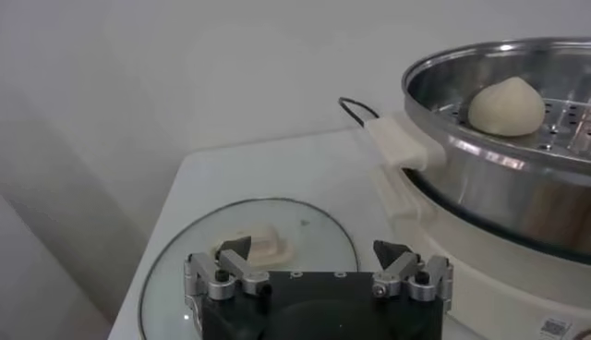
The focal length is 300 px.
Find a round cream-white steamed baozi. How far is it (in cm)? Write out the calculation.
Location: (505, 113)
Endpoints: (495, 84), (516, 135)
Size in the image = √((516 − 495)² + (135 − 84)²) = 55 px
Actual size ≈ 5.9 cm
Depth = focal length × actual size ÷ size in the image = 300 × 5.9 ÷ 55 = 32.2 cm
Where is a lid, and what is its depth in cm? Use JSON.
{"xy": [312, 235], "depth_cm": 43.1}
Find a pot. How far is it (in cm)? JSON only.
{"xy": [512, 183], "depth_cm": 19.9}
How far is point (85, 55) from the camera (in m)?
0.544
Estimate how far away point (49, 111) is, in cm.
58.8
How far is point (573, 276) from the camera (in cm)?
20.5
